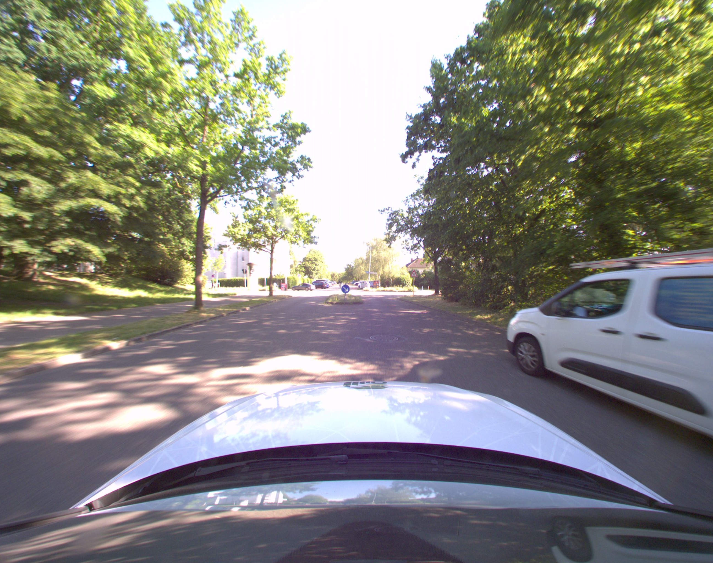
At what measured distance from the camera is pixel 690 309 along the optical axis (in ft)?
8.34

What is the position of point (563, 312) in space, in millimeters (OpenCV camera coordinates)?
(2951, 472, 3890)

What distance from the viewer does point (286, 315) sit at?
12450 millimetres

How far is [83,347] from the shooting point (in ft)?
20.3

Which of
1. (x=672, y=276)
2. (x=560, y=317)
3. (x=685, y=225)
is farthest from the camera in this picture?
(x=685, y=225)

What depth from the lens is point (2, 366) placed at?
15.8 feet

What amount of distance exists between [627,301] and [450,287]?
582 inches

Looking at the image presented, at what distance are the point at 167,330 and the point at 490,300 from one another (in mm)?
12881

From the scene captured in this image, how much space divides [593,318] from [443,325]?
624 centimetres

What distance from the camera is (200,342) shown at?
712 centimetres

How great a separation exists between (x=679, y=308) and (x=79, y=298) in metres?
23.6

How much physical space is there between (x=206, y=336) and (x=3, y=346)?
4.22 meters

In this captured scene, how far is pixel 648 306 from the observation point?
286 cm

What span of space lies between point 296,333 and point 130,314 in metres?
9.35

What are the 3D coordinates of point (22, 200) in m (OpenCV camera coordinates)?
(-11.94, -2.76, 9.39)

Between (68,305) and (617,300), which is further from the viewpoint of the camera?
(68,305)

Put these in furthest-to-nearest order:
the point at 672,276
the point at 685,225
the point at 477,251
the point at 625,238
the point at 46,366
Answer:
the point at 477,251, the point at 625,238, the point at 685,225, the point at 46,366, the point at 672,276

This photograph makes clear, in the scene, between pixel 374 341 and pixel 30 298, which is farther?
pixel 30 298

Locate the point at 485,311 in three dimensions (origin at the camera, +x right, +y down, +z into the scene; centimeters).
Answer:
(571, 146, 1234)

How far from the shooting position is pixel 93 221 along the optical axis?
11.4 metres

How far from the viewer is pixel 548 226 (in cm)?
952

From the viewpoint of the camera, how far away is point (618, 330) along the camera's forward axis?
308 cm

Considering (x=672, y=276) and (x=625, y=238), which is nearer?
(x=672, y=276)
